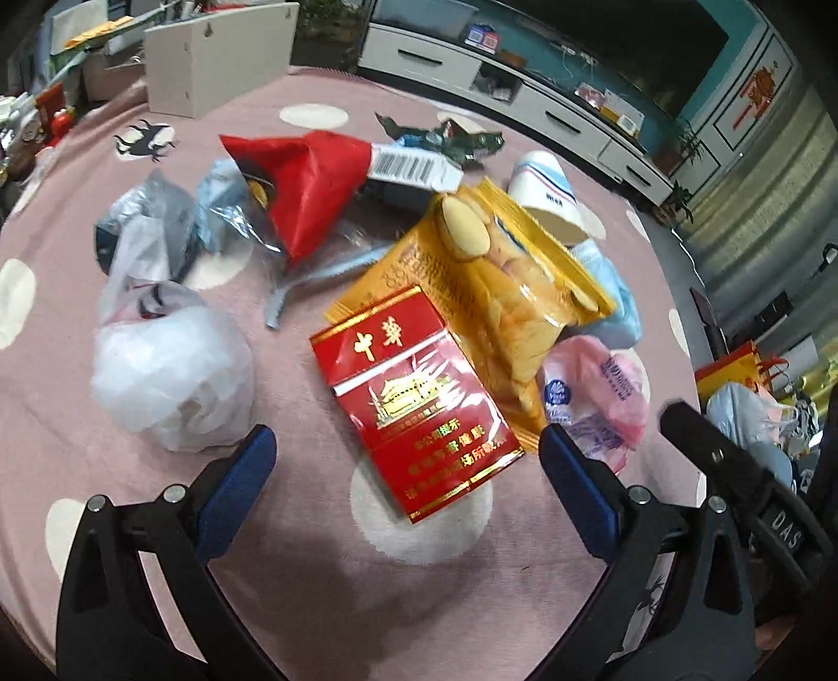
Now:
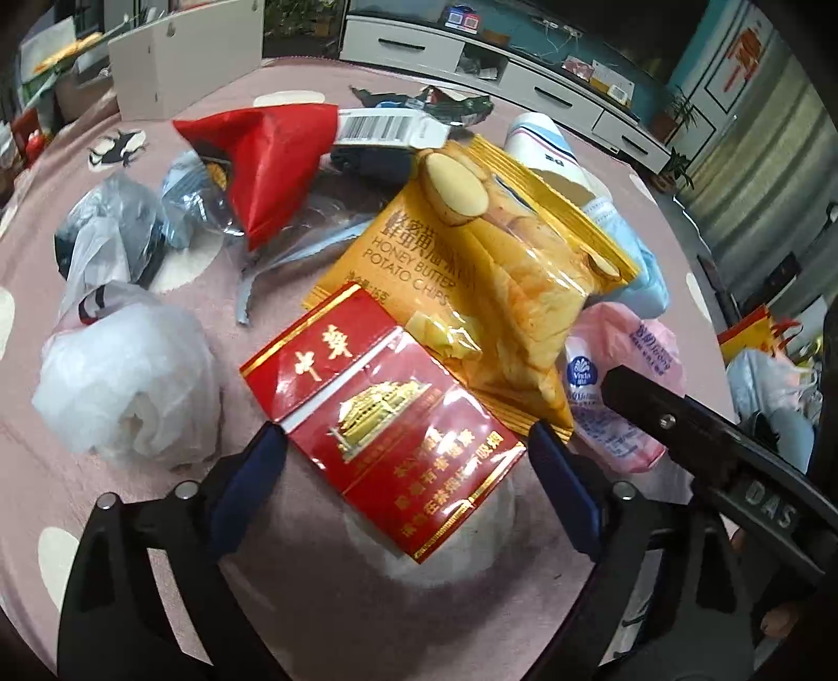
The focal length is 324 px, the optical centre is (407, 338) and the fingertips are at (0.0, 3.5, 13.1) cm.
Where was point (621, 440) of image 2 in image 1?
[588, 453]
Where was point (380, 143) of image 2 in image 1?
[406, 182]
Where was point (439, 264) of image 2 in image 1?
[444, 292]
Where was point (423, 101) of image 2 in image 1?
[441, 135]
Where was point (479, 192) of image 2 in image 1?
[483, 235]
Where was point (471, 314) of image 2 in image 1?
[467, 334]
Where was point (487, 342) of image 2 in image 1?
[478, 358]
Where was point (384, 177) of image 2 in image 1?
[401, 205]
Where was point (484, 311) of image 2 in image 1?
[478, 333]
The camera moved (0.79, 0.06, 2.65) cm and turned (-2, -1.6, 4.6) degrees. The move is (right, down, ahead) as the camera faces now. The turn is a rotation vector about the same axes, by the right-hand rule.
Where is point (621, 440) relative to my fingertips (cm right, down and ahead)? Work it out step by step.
Match in image 1: (588, 453)
Lens distortion: too large to triangulate
Depth: about 12.1 cm
Right of the camera: about 10.0 cm
Down from the camera: about 4.8 cm
Offset = (right, down, depth) - fingertips = (10.0, 4.8, 12.1) - (0.0, 3.5, 13.1) = (10.0, 1.3, -1.0) cm
Would closing now pinch that exact spot? no
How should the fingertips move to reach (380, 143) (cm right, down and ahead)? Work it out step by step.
Match in image 1: (406, 182)
Lens distortion: too large to triangulate
Depth: about 12.3 cm
Right of the camera: about -1.2 cm
Down from the camera: about -8.5 cm
Offset = (right, down, depth) - fingertips = (-1.2, -8.5, 12.3) - (0.0, 3.5, 13.1) = (-1.2, -12.0, -0.8) cm
Would closing now pinch that exact spot? no
